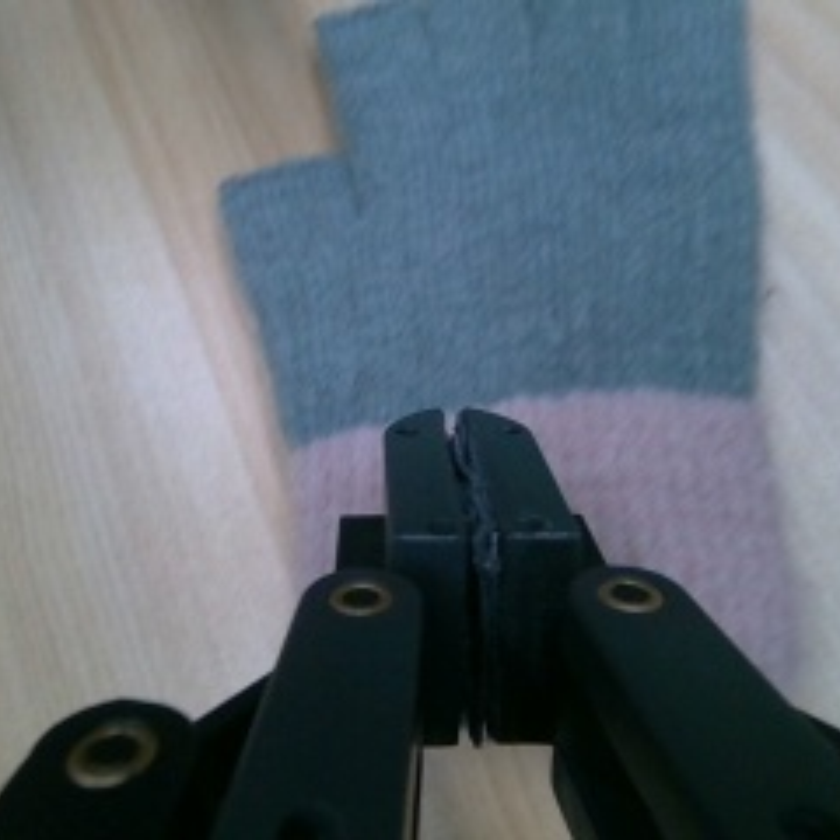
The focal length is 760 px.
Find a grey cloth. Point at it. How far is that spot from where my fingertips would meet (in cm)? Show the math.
Where the fingertips would meet: at (447, 464), depth ≈ 11.2 cm
Grey cloth: at (505, 253), depth ≈ 15.3 cm
Forward = object depth - fingertip depth = 15.3 - 11.2 = 4.1 cm
Right of the fingertips ≈ 1.5 cm
Down from the fingertips ≈ -4.0 cm
Distance = √(forward² + right² + down²) = √(4.1² + 1.5² + (-4.0)²) = 5.9 cm
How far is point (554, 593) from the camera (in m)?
0.075
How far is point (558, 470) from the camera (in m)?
0.142
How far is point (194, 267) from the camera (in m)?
0.168
